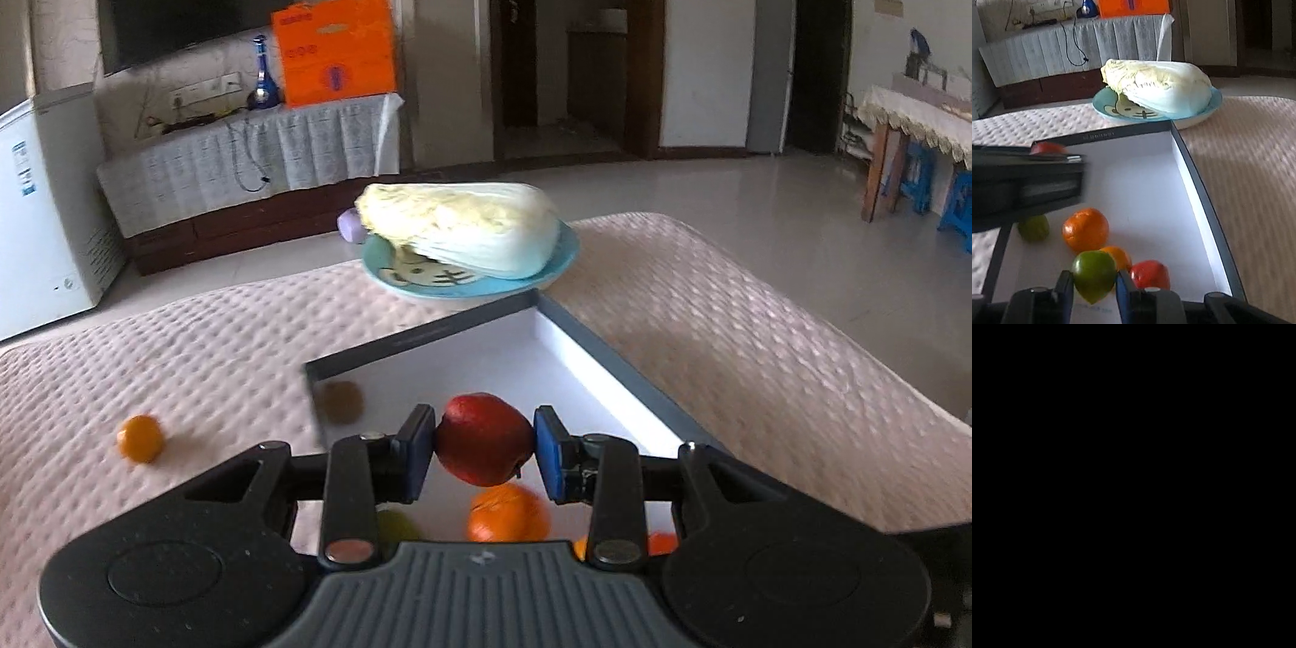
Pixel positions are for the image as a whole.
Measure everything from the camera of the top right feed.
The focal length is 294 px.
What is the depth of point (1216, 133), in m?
0.37
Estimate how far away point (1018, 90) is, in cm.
182.3
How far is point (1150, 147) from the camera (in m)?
0.35
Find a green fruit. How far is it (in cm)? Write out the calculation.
Location: (1092, 280)
Opposite edges: (1090, 250), (1101, 299)
Size in pixels = sqrt((1101 - 1090)^2 + (299 - 250)^2) = 50 px
Real size ≈ 2.6 cm
Distance from the camera = focal length * real size / size in pixels = 294 * 2.6 / 50 = 15.3 cm
